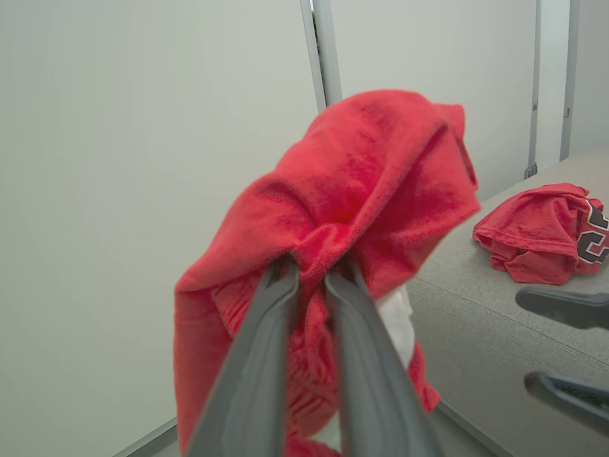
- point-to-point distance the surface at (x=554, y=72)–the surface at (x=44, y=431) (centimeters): 189.9
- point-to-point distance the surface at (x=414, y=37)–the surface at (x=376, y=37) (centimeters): 14.9
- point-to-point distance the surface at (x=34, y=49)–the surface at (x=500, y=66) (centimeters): 134.7
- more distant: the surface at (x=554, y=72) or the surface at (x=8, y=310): surface at (x=554, y=72)
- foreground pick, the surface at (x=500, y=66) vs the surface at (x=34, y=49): surface at (x=34, y=49)
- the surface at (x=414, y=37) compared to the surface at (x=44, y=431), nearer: surface at (x=44, y=431)
